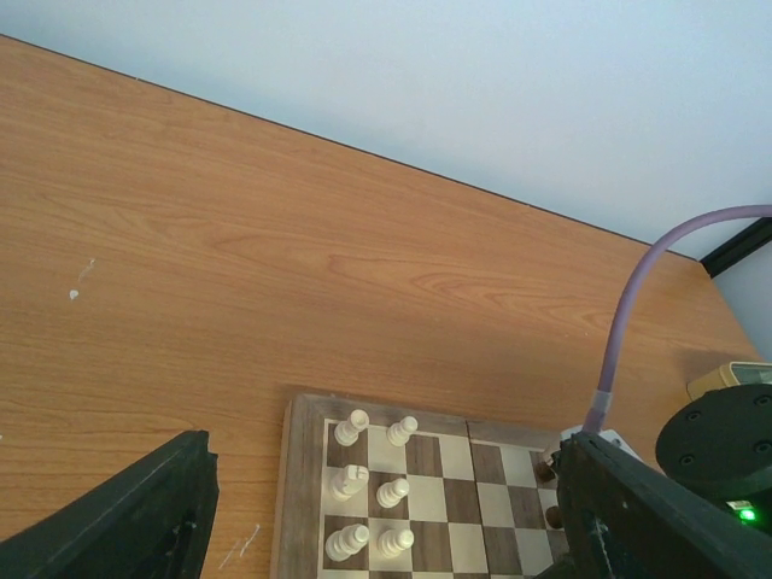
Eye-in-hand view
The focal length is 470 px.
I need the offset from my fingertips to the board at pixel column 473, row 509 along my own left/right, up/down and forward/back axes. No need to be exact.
0.06 meters right; 0.22 meters down; 0.17 meters forward
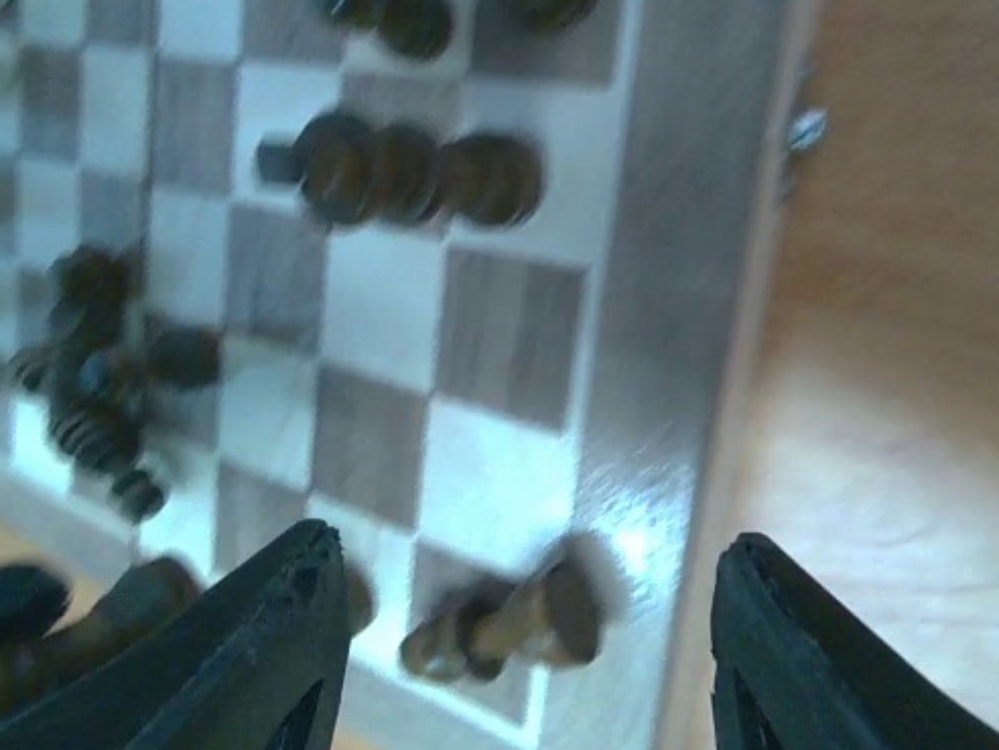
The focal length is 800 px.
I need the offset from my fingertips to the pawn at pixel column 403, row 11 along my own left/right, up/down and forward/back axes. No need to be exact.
0.02 meters left; 0.05 meters up; 0.07 meters forward
